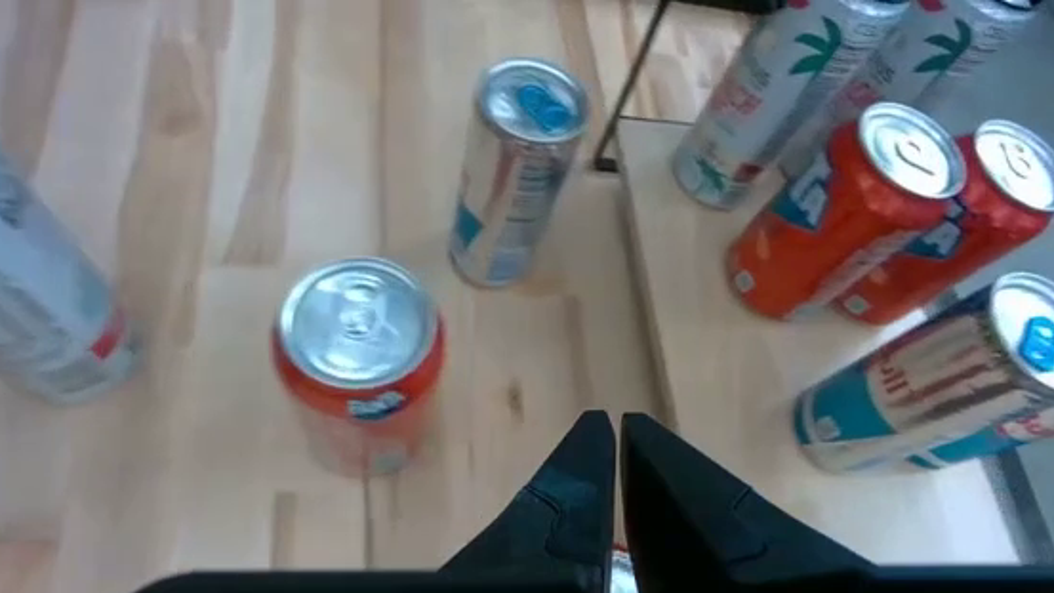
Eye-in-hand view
Looking through the camera, how would the white can seen at <809, 44> have to move, left/right, up/down and forward/back, to end up at the red can seen at <871, 191>? (in centimeters)
right by 1.9cm, down by 7.7cm, back by 2.3cm

Looking at this image, is the red can seen at <871, 191> narrow enough for a gripper whose fingers open to 10cm? Write 1 for yes and 0 for no.
1

